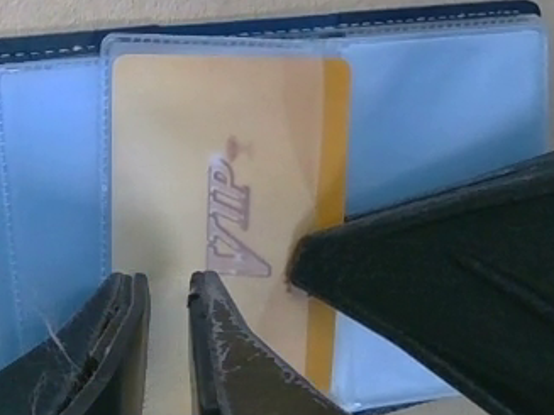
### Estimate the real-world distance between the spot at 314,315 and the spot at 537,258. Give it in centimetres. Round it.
Estimated: 6cm.

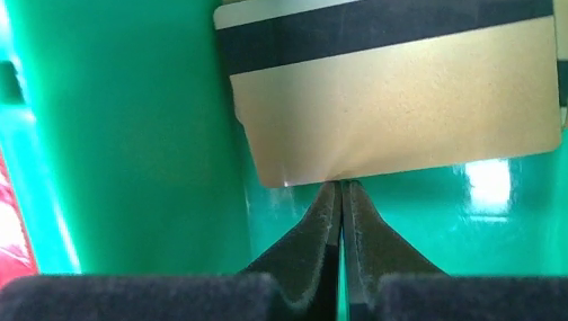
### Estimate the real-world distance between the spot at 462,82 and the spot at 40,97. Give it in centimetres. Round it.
Estimated: 9cm.

